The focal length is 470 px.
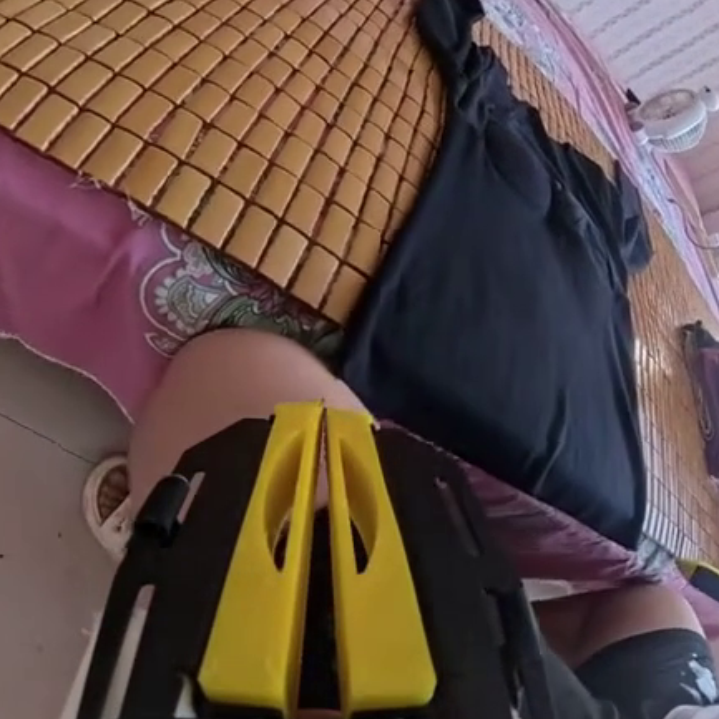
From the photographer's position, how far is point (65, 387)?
88.8 centimetres

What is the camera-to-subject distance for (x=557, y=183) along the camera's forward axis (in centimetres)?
82.3

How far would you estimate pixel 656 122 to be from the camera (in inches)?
66.14

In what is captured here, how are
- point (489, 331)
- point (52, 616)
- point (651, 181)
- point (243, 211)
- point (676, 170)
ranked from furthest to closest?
point (676, 170)
point (651, 181)
point (52, 616)
point (489, 331)
point (243, 211)

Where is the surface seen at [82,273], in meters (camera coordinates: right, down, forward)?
(-0.260, -0.087, 0.392)

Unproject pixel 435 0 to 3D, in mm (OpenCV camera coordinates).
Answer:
(159, -710, 773)

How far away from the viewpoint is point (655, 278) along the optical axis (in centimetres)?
116.5

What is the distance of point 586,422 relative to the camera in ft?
2.096

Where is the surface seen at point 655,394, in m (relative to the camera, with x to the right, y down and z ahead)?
(0.636, 0.062, 0.892)

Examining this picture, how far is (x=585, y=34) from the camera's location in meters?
2.174

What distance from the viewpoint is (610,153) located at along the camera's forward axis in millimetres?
1312

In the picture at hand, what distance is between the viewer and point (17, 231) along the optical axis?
1.172 feet

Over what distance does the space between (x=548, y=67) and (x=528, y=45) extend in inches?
3.77

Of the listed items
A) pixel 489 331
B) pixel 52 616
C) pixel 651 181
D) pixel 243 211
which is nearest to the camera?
pixel 243 211

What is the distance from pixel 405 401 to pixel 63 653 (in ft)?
2.866

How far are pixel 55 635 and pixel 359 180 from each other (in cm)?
98.9

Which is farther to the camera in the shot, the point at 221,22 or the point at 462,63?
the point at 462,63

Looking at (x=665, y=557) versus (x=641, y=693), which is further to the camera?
(x=665, y=557)

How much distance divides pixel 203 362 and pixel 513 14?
1658 millimetres

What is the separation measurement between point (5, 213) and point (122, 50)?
193 millimetres

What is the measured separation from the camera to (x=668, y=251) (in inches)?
54.83

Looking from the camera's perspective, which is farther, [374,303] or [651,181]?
[651,181]

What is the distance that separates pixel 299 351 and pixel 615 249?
81.4cm
